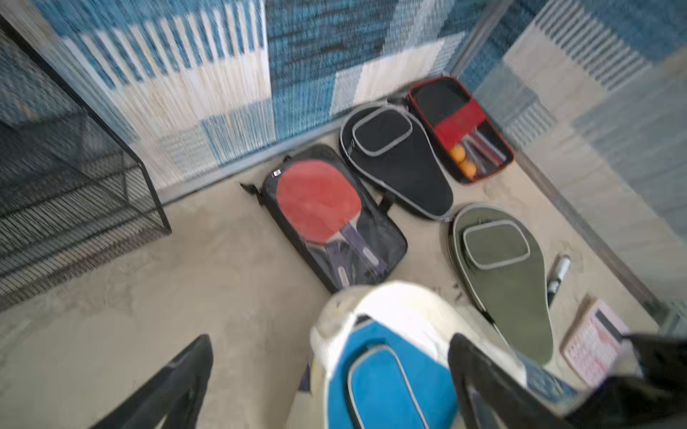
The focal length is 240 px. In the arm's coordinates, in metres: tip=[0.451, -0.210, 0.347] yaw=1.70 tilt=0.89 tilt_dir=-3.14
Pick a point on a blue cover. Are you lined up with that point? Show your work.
Blue cover: at (375, 375)
Where the gripper would land if lowered vertically: (303, 327)
Offset right in the image ≈ 0.096 m
Offset up in the image ≈ -0.054 m
Image right, in the arm's axes = (cos(yaw), sin(yaw)) = (cos(1.70), sin(1.70)) = (-0.129, 0.992)
Image up, in the arm's axes = (-sin(yaw), cos(yaw)) = (-0.992, -0.129)
Move = offset right · image right + offset up · image up = 0.096 · (-0.129, 0.992) + (-0.054) · (-0.992, -0.129) = (0.041, 0.102) m
New position = tip + move = (0.451, -0.210) + (0.041, 0.102) = (0.492, -0.108) m
Distance to move = √(0.041² + 0.102²) = 0.110 m
Lined up (within 0.02 m)? 0.110 ≥ 0.02, so no
